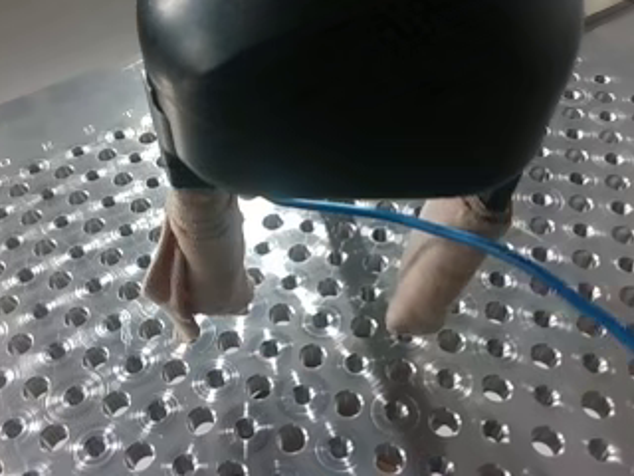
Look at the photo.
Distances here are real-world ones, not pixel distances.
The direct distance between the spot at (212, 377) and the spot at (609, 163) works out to 17.7 cm.
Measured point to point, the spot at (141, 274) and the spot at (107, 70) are 14.8 cm apart.
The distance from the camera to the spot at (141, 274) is 22.1 cm.
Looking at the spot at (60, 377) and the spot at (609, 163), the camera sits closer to the spot at (60, 377).
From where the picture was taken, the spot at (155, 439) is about 17.7 cm away.
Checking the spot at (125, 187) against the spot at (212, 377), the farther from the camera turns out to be the spot at (125, 187).
